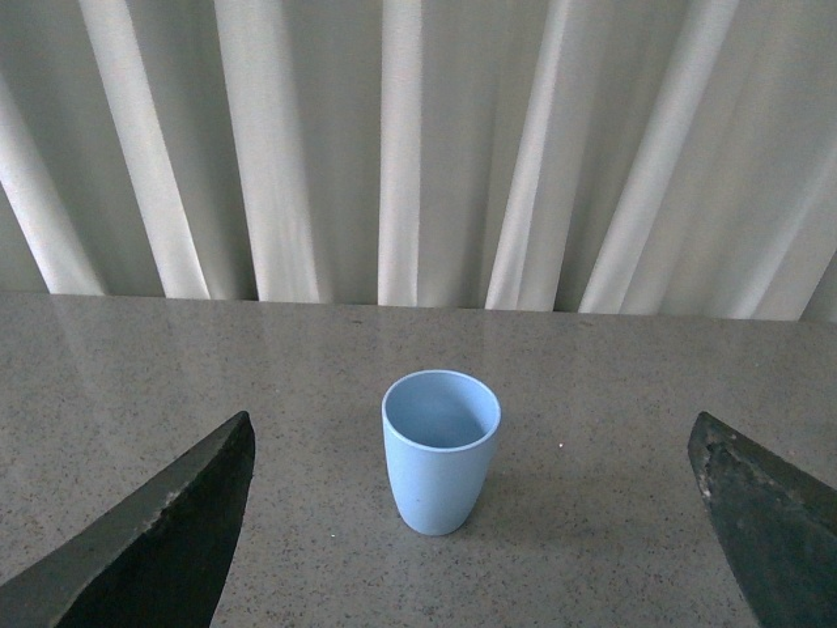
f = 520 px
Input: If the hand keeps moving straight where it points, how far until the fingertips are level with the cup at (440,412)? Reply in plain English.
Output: In the gripper's forward direction, the gap from the tips to the cup at (440,412) measures 0.23 m.
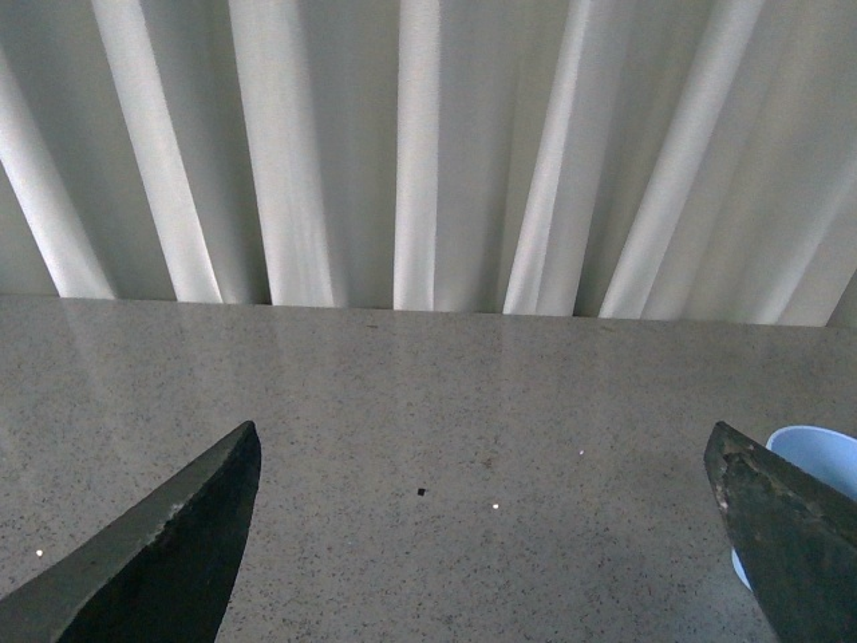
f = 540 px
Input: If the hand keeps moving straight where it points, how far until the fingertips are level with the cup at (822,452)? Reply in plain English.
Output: In the gripper's forward direction, the gap from the tips to the cup at (822,452) measures 0.18 m.
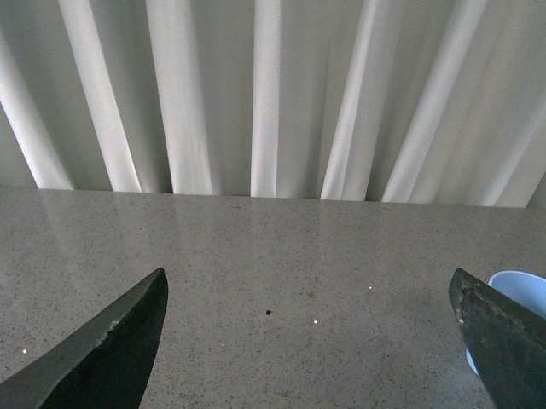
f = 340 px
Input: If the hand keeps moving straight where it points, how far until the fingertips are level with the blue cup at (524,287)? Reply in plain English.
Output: In the gripper's forward direction, the gap from the tips to the blue cup at (524,287) measures 0.18 m.
